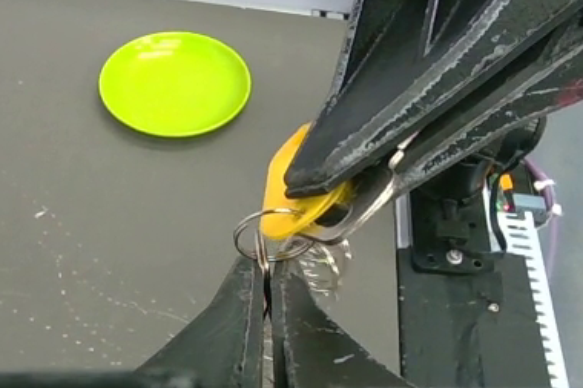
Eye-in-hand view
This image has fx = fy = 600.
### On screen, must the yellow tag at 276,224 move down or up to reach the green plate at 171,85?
up

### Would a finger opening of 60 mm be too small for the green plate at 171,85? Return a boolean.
true

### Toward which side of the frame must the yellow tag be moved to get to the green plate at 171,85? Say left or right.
left

